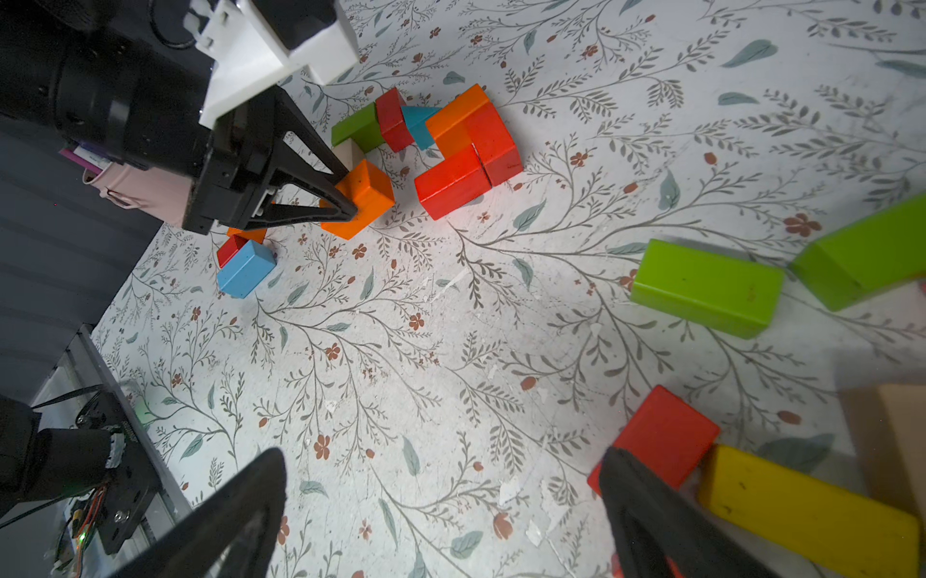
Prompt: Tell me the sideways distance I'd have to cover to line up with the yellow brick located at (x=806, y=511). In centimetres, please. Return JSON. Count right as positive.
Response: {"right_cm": 14.3}

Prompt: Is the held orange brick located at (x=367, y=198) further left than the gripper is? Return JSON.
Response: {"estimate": true}

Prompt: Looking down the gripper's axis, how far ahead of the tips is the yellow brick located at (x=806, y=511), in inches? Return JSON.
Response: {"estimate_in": 0.7}

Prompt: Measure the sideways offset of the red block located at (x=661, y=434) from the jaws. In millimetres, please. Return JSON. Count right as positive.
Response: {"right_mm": 102}

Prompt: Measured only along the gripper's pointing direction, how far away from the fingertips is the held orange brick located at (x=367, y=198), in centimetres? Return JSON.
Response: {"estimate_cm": 19.8}

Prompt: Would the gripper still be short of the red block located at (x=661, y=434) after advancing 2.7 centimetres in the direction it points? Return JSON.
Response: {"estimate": true}

